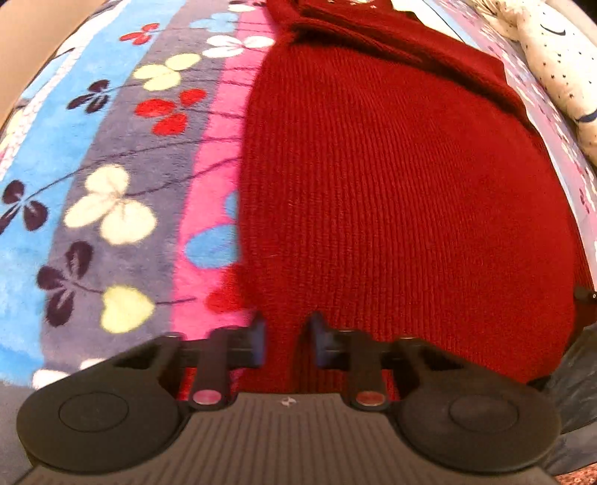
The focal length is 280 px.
the flowered fleece blanket near (93, 157) depth (from camera): 17.2 cm
lens-to-dark red ribbed knit garment near (391, 179) distance: 20.5 cm
